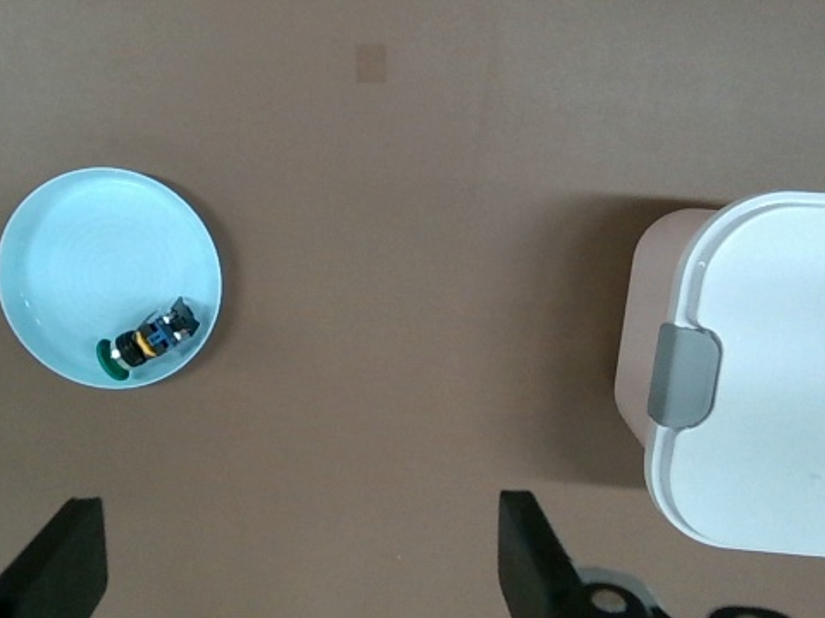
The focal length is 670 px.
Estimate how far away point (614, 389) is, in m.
0.570
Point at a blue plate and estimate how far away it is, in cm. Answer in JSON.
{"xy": [92, 257], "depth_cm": 55.3}
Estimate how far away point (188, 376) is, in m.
0.572
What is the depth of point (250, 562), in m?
0.601
